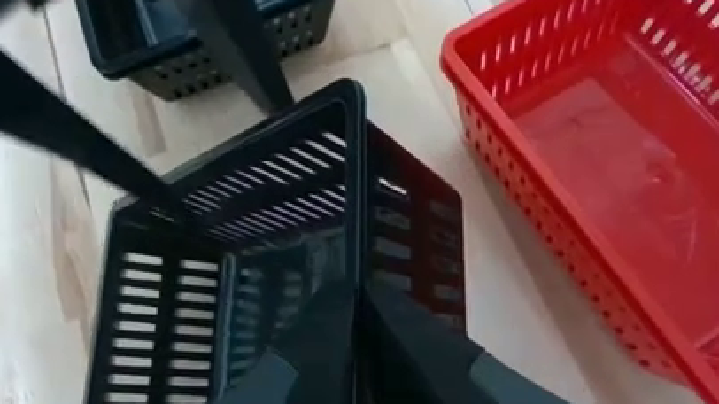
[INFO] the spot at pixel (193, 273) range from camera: 188 mm.
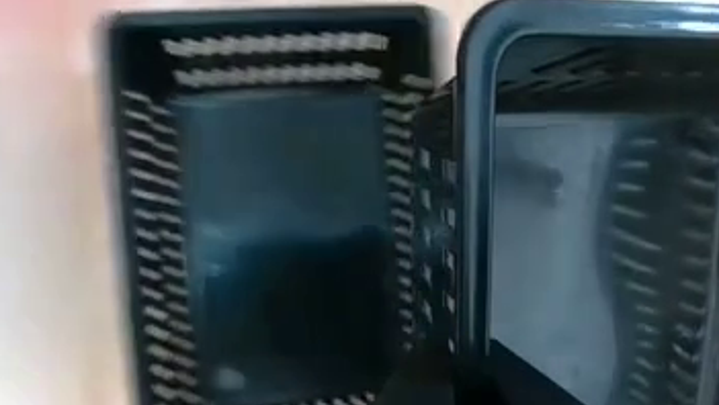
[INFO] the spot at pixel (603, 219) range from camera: 155 mm.
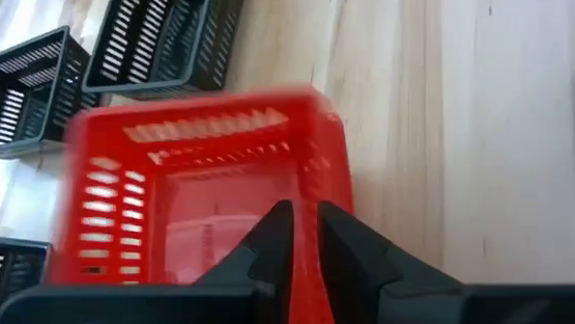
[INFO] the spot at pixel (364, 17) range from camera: 240 mm.
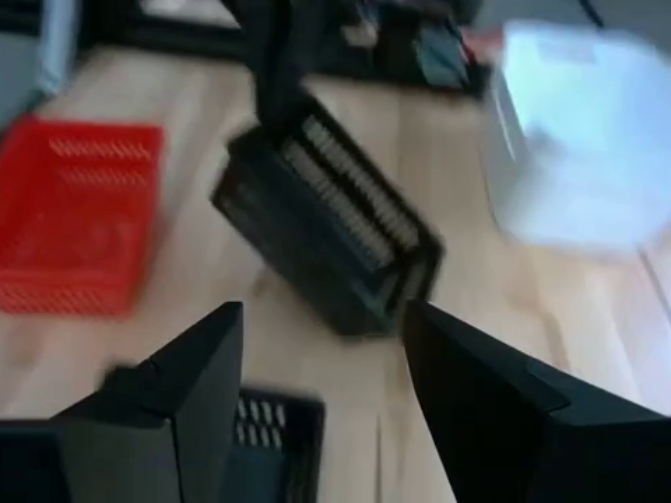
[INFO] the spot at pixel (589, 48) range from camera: 435 mm.
